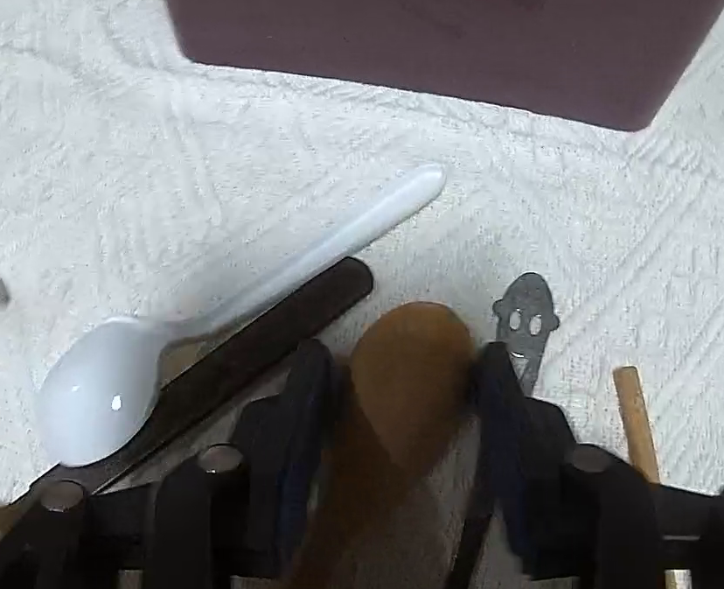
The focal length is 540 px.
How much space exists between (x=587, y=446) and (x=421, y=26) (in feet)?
0.398

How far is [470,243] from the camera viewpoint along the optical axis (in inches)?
5.76

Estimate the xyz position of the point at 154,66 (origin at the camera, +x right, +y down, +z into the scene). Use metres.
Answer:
(-0.076, -0.079, 0.171)

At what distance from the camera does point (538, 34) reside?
13.6 centimetres

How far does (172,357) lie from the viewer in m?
0.131

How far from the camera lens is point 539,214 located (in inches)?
5.91

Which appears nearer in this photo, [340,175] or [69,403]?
[69,403]

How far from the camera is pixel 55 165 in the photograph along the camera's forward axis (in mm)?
153

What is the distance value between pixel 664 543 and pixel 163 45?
0.679 ft

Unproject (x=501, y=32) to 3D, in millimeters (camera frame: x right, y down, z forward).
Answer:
(40, -75, 139)

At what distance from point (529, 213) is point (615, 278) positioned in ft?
0.105

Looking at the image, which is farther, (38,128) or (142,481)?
(38,128)

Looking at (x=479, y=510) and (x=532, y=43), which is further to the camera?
(x=532, y=43)

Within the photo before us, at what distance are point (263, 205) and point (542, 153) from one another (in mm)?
88

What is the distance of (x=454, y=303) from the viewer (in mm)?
139

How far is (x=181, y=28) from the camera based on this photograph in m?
0.159

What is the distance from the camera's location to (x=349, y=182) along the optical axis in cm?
15.3

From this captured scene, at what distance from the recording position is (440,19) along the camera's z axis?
139 millimetres

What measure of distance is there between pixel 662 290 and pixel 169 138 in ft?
0.518

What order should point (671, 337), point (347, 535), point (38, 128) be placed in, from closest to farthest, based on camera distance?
point (347, 535) → point (671, 337) → point (38, 128)

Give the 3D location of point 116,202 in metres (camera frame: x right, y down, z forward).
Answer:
(-0.074, -0.025, 0.149)

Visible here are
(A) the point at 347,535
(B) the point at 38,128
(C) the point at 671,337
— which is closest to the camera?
(A) the point at 347,535

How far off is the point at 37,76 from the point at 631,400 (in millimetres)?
229
